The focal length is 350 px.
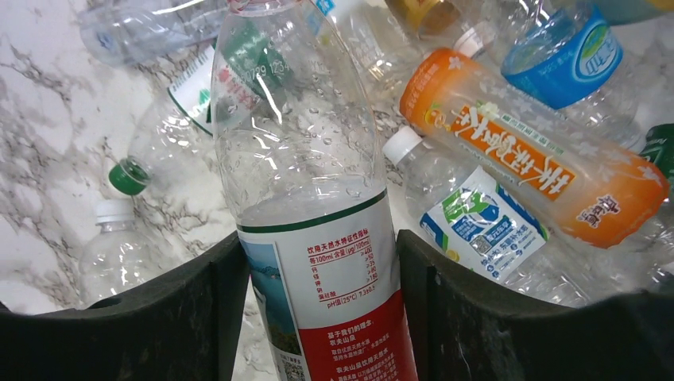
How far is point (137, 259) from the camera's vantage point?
34.7 centimetres

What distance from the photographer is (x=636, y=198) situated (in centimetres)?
19.6

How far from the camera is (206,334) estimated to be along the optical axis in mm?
94

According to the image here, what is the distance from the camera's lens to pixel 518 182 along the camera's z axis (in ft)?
0.762

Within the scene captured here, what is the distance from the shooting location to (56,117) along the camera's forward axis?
1.227ft

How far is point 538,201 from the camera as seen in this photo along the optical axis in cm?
22.8

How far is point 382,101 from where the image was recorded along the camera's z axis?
1.038ft

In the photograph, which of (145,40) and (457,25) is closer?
(457,25)

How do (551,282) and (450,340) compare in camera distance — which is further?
(551,282)

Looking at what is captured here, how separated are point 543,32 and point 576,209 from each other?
0.382ft

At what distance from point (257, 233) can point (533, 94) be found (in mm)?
219

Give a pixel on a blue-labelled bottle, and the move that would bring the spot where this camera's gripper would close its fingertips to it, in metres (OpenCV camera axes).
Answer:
[573, 56], offset (0.154, -0.104, 0.066)

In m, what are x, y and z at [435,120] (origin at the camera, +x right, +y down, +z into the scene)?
(0.071, -0.054, 0.253)

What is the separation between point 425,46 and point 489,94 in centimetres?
6.7

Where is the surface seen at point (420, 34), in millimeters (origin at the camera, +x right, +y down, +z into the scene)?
(64, -126, 272)

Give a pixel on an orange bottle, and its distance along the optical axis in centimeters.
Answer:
[524,151], 22.3 centimeters

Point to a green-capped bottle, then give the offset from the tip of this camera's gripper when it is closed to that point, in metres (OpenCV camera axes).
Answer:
[131,176], offset (-0.180, -0.033, 0.159)

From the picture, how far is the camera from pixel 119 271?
34.9cm

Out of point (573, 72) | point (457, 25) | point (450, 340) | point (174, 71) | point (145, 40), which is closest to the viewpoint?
point (450, 340)

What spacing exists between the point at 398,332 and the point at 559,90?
20.2cm
